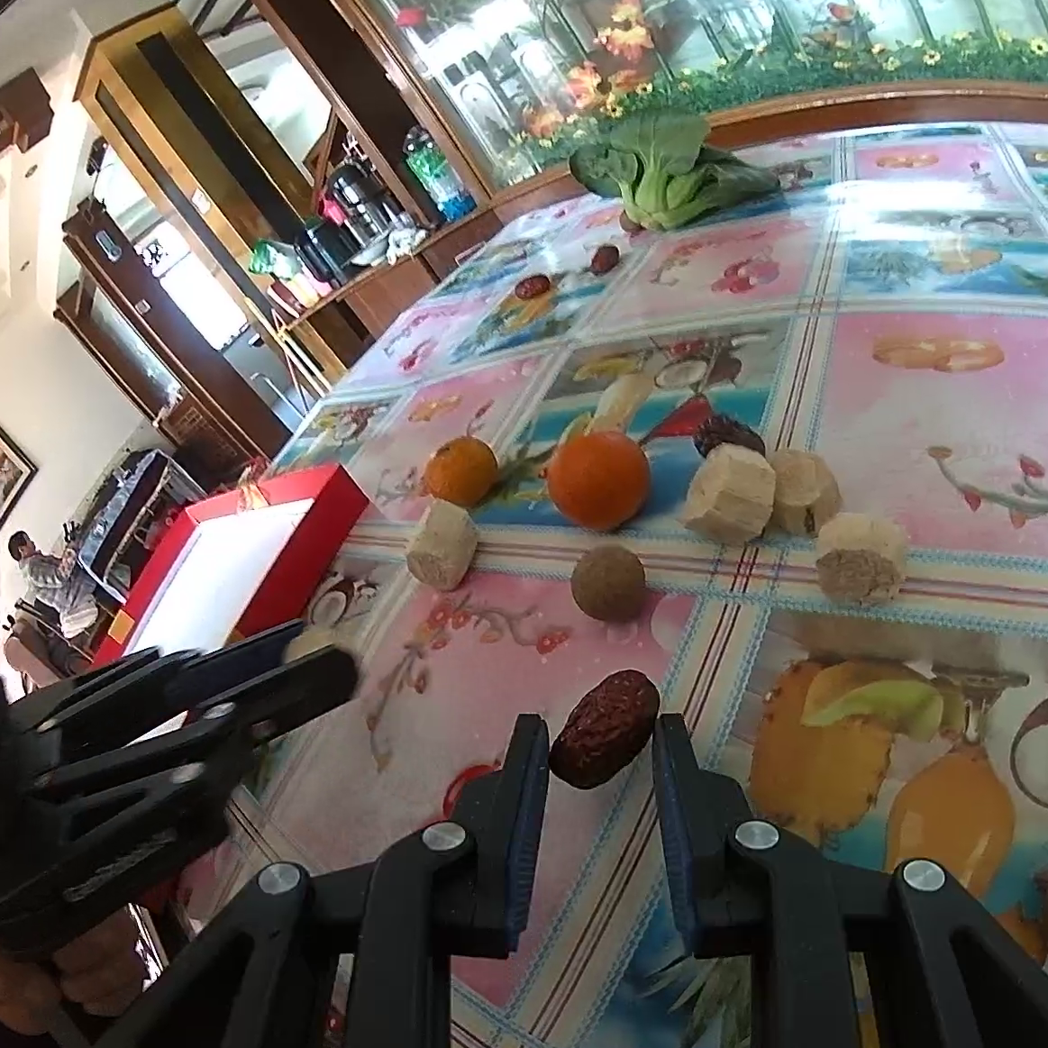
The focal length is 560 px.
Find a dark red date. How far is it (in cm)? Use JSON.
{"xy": [605, 729], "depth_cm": 11.4}
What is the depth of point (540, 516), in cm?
21.2
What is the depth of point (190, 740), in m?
0.102
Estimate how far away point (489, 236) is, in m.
1.280
